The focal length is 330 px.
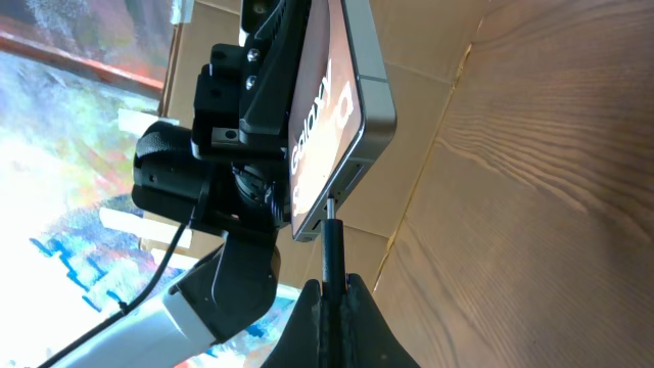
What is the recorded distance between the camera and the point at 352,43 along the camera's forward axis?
3.21 inches

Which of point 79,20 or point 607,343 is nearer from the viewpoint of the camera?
point 607,343

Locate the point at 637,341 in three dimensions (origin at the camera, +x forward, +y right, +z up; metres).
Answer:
(0.236, 0.224, -0.114)

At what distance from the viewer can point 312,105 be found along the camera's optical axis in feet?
0.381

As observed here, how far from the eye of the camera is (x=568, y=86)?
37.8cm

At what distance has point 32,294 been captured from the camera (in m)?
0.898

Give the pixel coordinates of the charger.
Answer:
(332,245)

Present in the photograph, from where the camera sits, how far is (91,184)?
0.815 metres

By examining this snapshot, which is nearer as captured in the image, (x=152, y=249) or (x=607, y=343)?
(x=607, y=343)

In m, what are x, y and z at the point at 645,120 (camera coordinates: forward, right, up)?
(0.278, 0.271, 0.052)

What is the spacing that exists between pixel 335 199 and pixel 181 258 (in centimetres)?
85.0

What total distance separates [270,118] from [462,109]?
1.905ft

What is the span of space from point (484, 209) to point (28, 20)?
3.245 ft

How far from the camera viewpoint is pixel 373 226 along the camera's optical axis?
2.649ft

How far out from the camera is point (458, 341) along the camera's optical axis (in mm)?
439

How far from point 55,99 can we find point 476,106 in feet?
2.993

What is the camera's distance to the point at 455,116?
0.667 m

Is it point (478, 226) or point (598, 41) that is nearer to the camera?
point (598, 41)
